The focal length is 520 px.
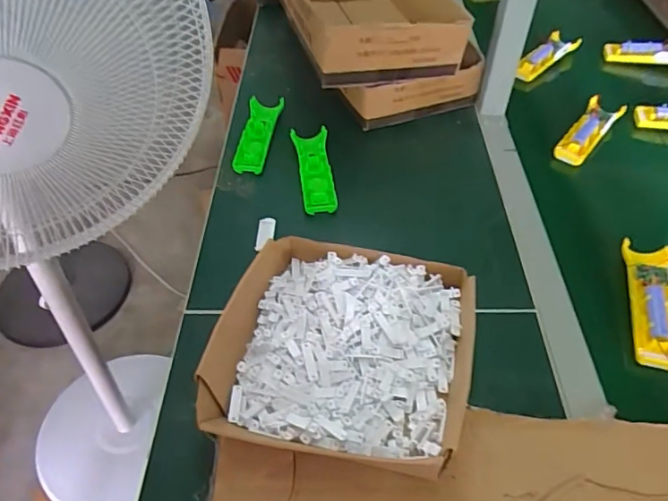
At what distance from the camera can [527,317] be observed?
0.584 meters

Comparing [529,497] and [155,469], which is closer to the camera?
[529,497]

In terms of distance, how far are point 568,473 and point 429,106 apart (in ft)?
1.813

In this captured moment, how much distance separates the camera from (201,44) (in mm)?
511

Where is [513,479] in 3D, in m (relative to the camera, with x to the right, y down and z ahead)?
(0.159, 0.203, 0.463)

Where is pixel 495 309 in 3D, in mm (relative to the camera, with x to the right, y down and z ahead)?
(183, 67, 592)

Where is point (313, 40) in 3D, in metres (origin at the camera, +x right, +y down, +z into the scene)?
(-0.026, -0.269, 0.669)

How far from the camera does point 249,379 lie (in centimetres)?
49.8

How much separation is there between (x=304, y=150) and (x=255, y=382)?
1.214 ft

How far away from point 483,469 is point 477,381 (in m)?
0.086

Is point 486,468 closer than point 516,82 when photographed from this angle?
Yes

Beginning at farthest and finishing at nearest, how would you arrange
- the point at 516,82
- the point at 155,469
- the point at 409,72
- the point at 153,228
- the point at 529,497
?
the point at 153,228
the point at 516,82
the point at 409,72
the point at 155,469
the point at 529,497

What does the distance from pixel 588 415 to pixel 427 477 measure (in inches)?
6.76

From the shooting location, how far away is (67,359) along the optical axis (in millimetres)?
1305

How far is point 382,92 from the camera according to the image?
0.758 meters

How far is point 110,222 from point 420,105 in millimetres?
484

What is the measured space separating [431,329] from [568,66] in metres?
0.697

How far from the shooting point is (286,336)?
1.697 ft

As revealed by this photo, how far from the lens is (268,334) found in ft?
1.703

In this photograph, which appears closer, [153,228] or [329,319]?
[329,319]

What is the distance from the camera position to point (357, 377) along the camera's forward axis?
50.2cm

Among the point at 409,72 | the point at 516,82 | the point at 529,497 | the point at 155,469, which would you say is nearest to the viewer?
the point at 529,497

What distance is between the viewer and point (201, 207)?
60.31 inches
